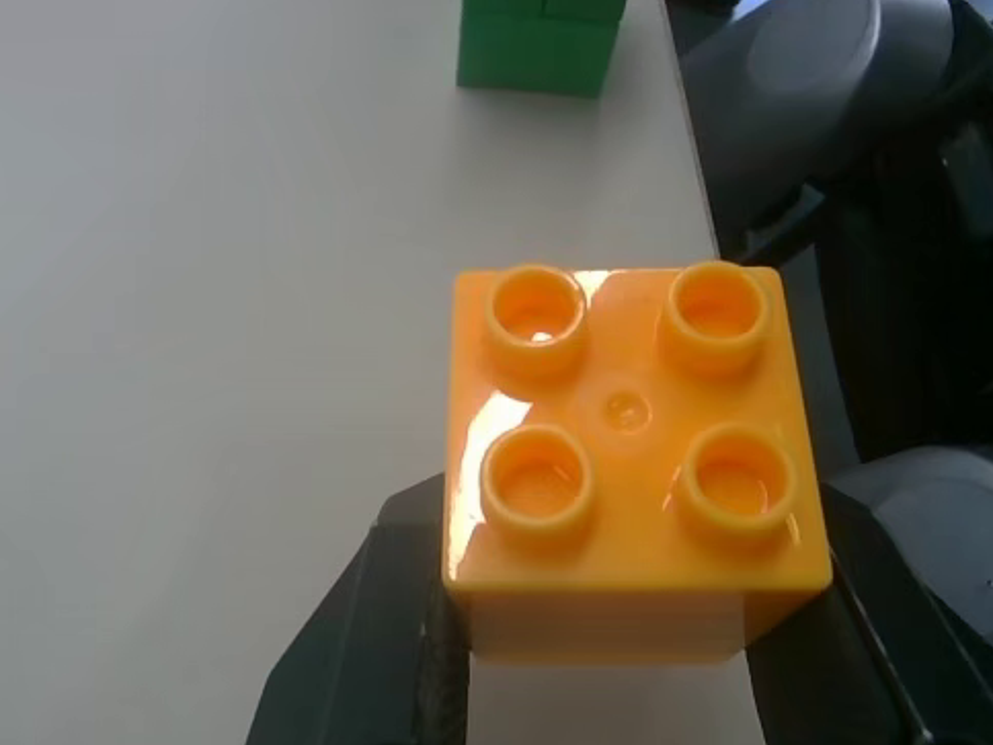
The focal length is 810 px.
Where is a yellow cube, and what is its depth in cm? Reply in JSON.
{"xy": [634, 452], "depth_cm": 7.4}
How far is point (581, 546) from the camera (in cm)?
7.0
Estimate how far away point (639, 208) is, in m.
0.169
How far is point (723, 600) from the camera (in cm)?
7.2
